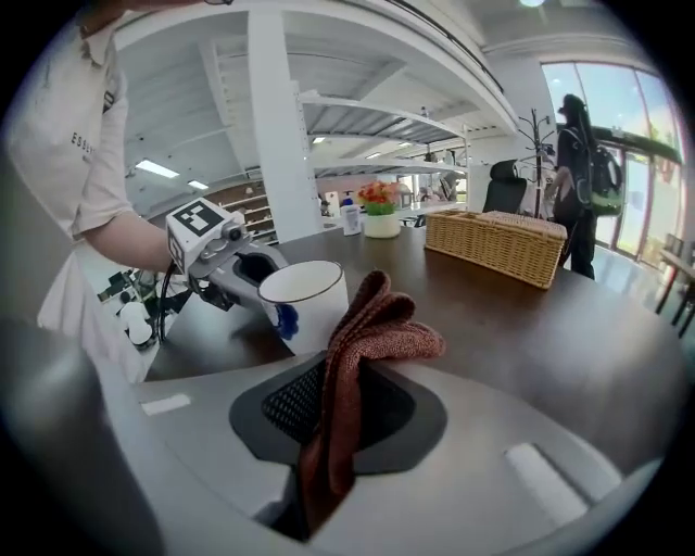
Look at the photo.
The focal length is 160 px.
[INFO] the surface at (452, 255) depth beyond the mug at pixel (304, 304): 9.0 inches
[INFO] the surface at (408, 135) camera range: 62.9 inches
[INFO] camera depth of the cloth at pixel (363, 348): 3.4 inches
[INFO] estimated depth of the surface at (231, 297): 6.9 inches
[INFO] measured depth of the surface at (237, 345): 7.7 inches
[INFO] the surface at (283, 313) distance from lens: 5.0 inches
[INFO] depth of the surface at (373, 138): 64.4 inches
